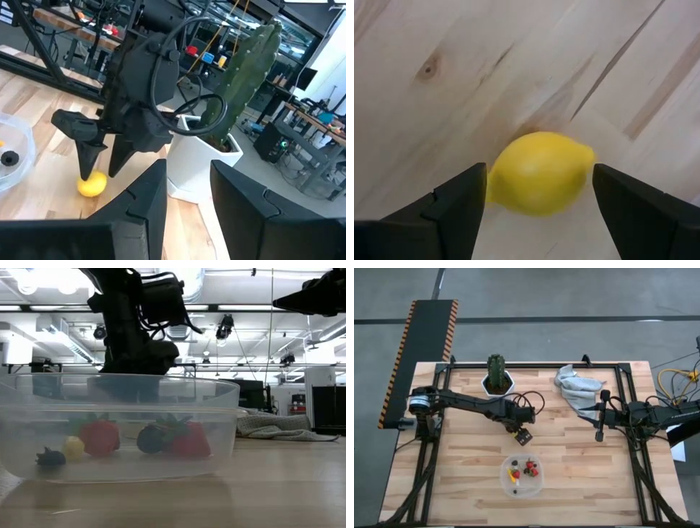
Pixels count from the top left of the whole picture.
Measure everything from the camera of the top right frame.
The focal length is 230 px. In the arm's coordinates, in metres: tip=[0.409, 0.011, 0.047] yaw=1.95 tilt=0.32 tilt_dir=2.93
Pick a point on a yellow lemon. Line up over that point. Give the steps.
Yellow lemon: pixel (539, 172)
Spot straight below the gripper: (535, 167)
Gap right in the picture: about 0.002 m
Gap up in the picture: about -0.003 m
Picture right, in the arm's axes = (cos(yaw), sin(yaw)) = (cos(1.95), sin(1.95)) = (-0.370, 0.929)
Picture up, in the arm's axes = (-sin(yaw), cos(yaw)) = (-0.929, -0.370)
Move = gap right * picture right + gap up * picture up = 0.002 * (-0.370, 0.929) + (-0.003) * (-0.929, -0.370) = (0.002, 0.003) m
Goal = tip + move = (0.409, 0.011) + (0.002, 0.003) = (0.411, 0.014) m
Length of the move = sqrt(0.002^2 + 0.003^2) = 0.004 m
Already lined up (within 0.02 m)? 0.004 < 0.02, so yes
